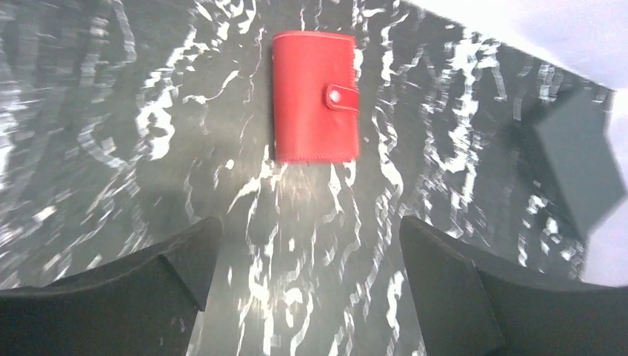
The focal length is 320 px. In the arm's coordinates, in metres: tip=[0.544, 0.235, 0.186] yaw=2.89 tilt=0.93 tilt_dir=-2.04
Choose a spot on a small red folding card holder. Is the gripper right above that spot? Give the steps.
Small red folding card holder: at (315, 87)
Spot straight below the gripper: (257, 205)
Error right in the picture ≈ 0.047 m
Error up in the picture ≈ 0.103 m
Picture right, in the arm's axes = (cos(yaw), sin(yaw)) = (cos(2.89), sin(2.89)) = (-0.969, 0.249)
Picture up, in the arm's axes = (-sin(yaw), cos(yaw)) = (-0.249, -0.969)
Move = error right × picture right + error up × picture up = 0.047 × (-0.969, 0.249) + 0.103 × (-0.249, -0.969) = (-0.071, -0.088) m
Target = tip + move = (0.544, 0.235) + (-0.071, -0.088) = (0.473, 0.147) m
Distance to move = √((-0.071)² + (-0.088)²) = 0.113 m
Lined up (within 0.02 m)? 0.113 ≥ 0.02, so no
